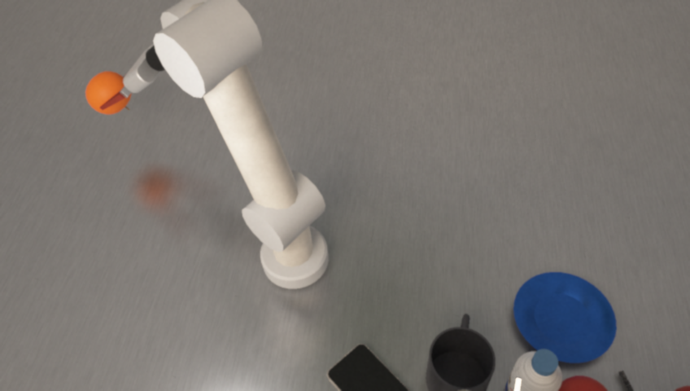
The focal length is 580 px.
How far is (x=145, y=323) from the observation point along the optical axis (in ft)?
3.06

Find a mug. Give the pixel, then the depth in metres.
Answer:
[460, 360], 0.862 metres

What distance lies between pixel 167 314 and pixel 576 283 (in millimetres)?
663

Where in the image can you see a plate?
[565,317]

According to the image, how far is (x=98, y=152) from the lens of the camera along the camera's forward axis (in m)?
1.17

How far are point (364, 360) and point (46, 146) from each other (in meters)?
0.81

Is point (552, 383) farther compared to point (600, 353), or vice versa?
point (600, 353)

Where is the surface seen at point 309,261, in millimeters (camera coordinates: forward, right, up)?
(946, -58, -109)

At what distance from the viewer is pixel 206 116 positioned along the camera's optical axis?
122.1 cm

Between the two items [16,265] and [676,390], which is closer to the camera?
[676,390]

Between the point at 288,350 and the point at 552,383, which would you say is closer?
the point at 552,383

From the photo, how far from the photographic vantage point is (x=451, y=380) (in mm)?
844

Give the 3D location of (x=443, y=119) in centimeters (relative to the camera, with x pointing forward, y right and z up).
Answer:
(117.6, 20.0, 15.6)

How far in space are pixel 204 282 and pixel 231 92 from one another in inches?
15.71

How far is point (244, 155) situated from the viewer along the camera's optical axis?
2.498 feet

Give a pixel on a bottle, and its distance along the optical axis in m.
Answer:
(536, 372), 0.716 m

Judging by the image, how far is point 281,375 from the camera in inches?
34.13

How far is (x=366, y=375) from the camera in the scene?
0.85m

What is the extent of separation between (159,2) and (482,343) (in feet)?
3.90

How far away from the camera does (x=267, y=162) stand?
2.541ft
